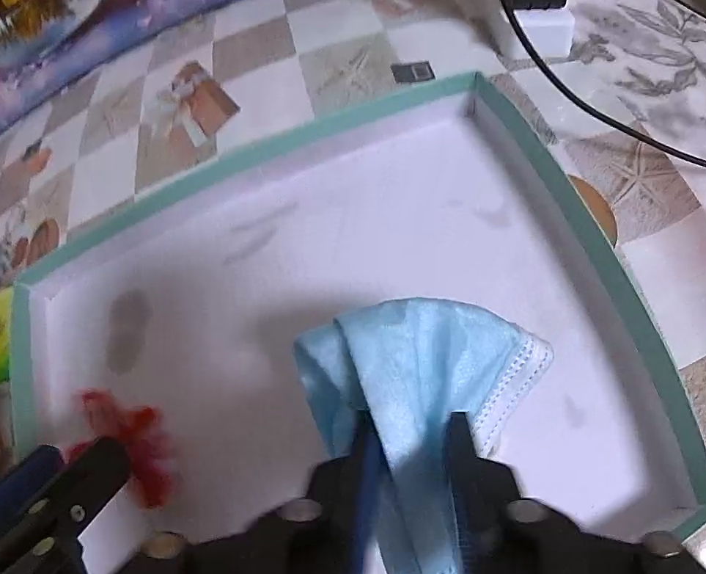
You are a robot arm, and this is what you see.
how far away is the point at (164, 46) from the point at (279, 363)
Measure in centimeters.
About 31.5 cm.
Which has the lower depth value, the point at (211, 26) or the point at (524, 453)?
The point at (524, 453).
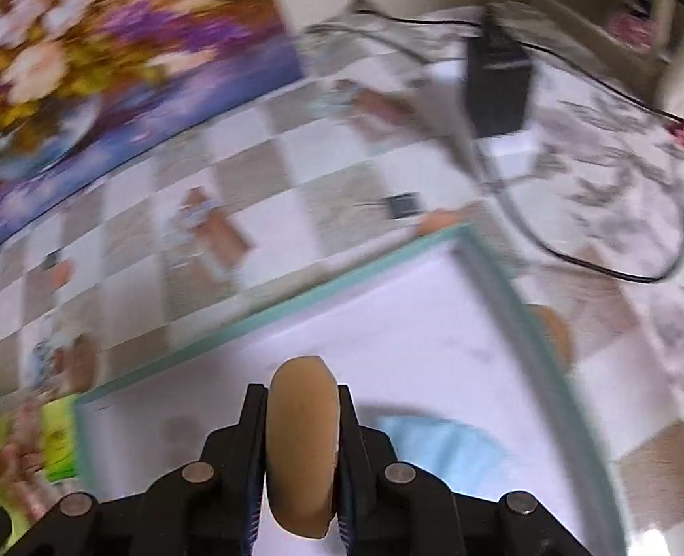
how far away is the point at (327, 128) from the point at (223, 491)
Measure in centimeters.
About 31.0 cm.
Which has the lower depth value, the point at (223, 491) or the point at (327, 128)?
The point at (223, 491).
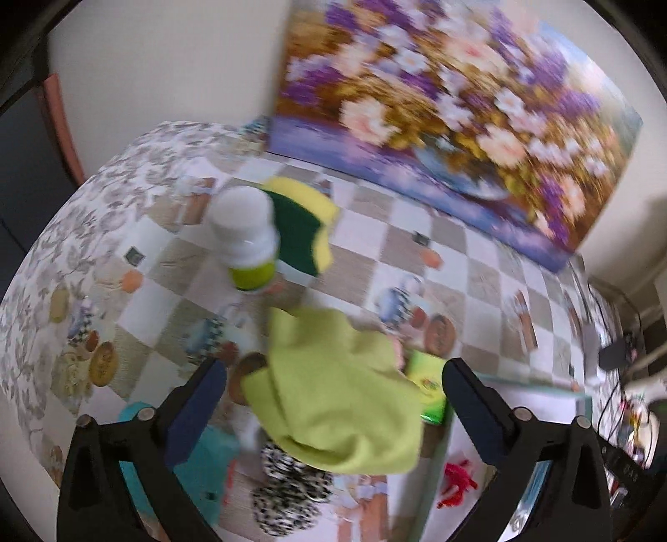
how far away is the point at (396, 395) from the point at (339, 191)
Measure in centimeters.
About 29.3 cm.
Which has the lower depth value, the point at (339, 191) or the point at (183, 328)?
The point at (183, 328).
